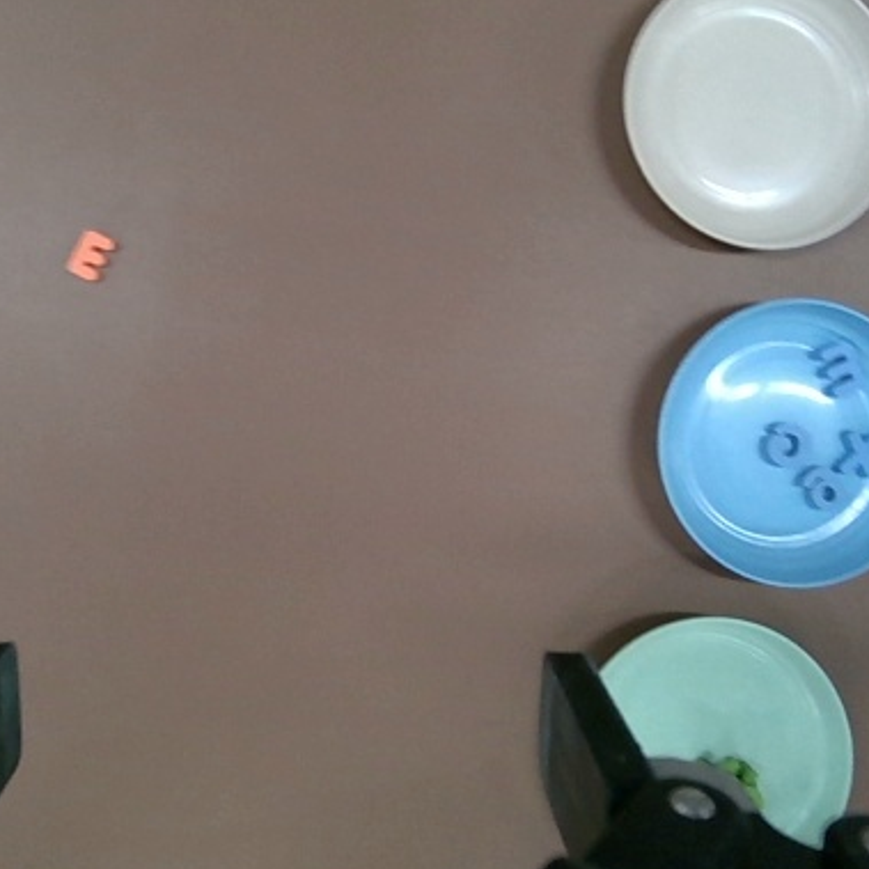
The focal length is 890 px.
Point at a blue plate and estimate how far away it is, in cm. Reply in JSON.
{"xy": [801, 429], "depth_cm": 62.2}
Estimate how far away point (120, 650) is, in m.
0.61
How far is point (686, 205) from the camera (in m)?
0.61
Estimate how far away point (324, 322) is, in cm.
61.7
